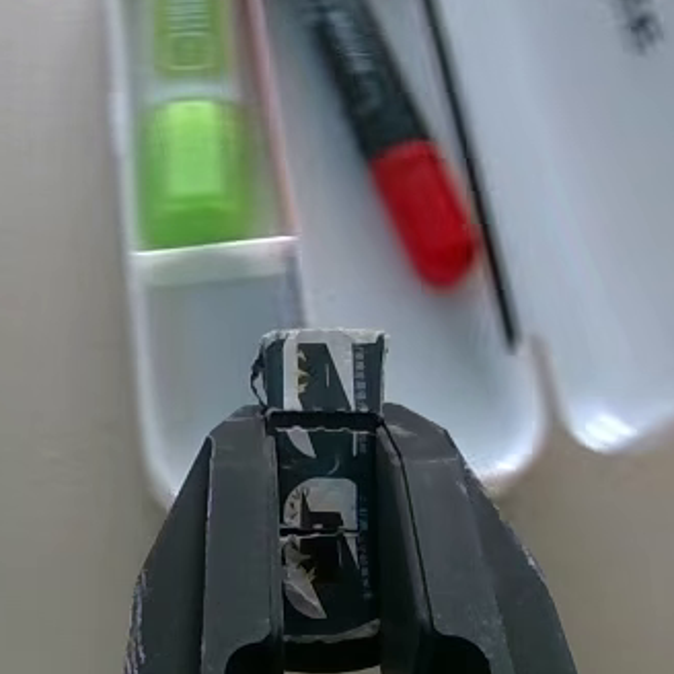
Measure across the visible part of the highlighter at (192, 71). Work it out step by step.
Actual span ≈ 2.1 cm
Edges: (148, 71), (237, 71)
Apparent span = 237 - 148 = 89 px
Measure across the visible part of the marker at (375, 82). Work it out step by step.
Actual span ≈ 1.4 cm
Edges: (342, 98), (399, 71)
Apparent span = √((399 - 342)² + (98 - 71)²) = 63 px
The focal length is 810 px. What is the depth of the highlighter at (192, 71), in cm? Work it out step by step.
Depth = focal length · actual span / apparent span = 810 · 2.1 / 89 = 19.1 cm
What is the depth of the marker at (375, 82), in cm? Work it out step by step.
Depth = focal length · actual span / apparent span = 810 · 1.4 / 63 = 18.0 cm
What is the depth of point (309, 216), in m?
0.18
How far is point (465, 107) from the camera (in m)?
0.19
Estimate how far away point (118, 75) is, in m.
0.20
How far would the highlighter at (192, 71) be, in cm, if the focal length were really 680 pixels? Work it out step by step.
Depth = focal length · actual span / apparent span = 680 · 2.1 / 89 = 16.0 cm
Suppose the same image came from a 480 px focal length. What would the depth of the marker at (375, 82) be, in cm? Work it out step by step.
Depth = focal length · actual span / apparent span = 480 · 1.4 / 63 = 10.7 cm
